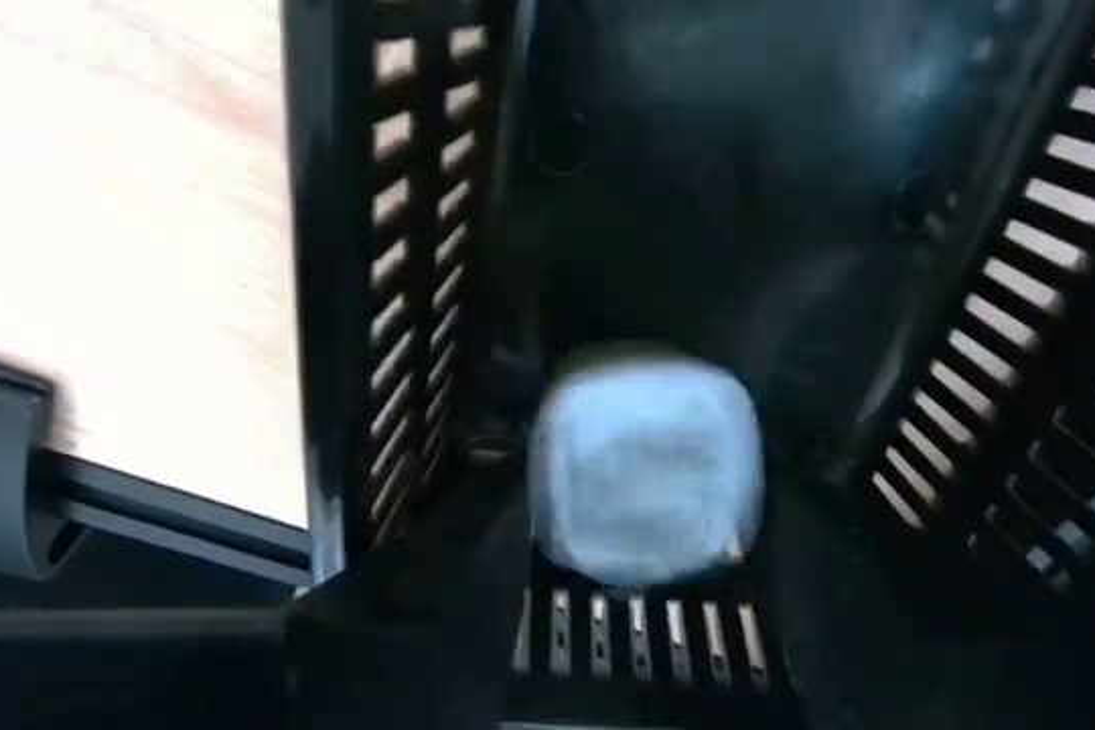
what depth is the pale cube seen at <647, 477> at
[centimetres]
~9.7 centimetres
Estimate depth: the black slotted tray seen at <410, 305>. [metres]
~0.092 metres
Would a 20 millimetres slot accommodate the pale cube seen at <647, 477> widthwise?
No
